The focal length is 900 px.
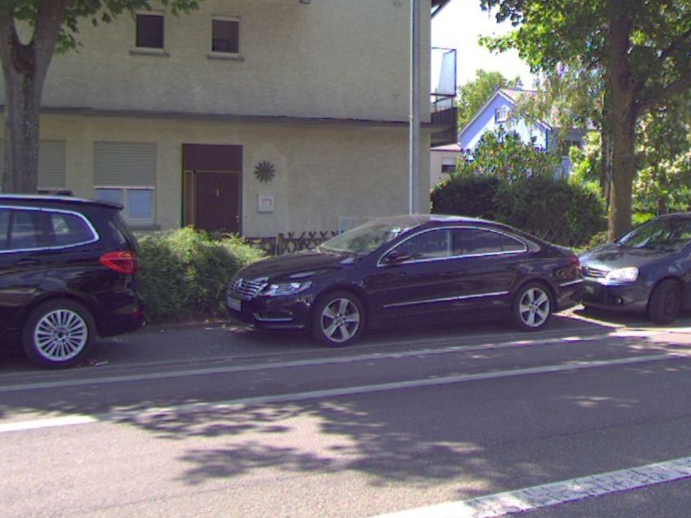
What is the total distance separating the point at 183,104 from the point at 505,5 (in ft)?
25.1

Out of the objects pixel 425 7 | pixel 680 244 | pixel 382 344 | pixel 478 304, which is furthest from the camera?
pixel 425 7

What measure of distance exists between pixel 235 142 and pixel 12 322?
450 inches

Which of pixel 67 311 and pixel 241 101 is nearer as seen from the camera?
pixel 67 311

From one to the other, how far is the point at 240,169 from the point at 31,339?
1152 cm

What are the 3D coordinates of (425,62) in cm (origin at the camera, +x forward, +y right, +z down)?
(2127, 193, -454)

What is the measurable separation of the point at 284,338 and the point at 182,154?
1024 cm

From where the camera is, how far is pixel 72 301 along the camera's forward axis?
357 inches

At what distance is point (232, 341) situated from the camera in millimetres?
10160

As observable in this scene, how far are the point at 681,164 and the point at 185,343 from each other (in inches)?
1550

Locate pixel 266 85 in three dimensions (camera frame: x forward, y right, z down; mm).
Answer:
(20136, -1742, -3730)

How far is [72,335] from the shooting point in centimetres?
907

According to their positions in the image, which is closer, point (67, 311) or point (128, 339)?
point (67, 311)

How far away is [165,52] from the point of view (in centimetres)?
1947

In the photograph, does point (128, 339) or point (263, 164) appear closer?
point (128, 339)

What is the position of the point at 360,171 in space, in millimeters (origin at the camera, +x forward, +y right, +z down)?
(20919, 370, -1964)

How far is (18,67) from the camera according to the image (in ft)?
37.3

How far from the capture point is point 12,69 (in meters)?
11.3

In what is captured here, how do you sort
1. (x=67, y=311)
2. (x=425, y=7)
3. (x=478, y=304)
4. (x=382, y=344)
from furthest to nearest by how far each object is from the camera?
(x=425, y=7) > (x=478, y=304) > (x=382, y=344) > (x=67, y=311)

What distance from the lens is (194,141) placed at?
1972 centimetres

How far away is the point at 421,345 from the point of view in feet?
32.2

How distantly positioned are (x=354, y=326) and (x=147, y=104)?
29.8 ft

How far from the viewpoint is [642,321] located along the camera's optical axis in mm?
11763
